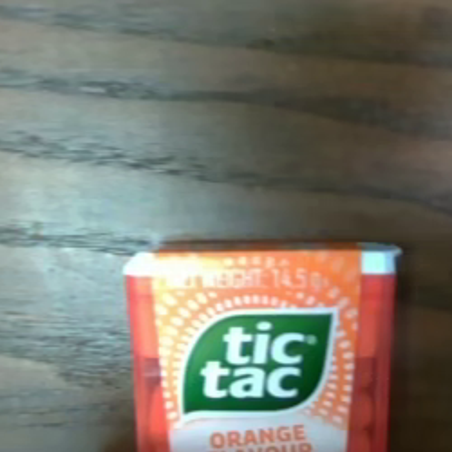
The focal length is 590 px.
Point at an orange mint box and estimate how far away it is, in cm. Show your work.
Pixel: (261, 319)
Edge pixels: (138, 431), (386, 431)
Apparent size = 386 - 138 = 248 px
Physical size ≈ 3.6 cm
Depth = focal length · physical size / apparent size = 590 · 3.6 / 248 = 8.6 cm
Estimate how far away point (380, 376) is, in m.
0.084
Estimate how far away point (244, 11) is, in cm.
9.1
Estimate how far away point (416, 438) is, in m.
0.100
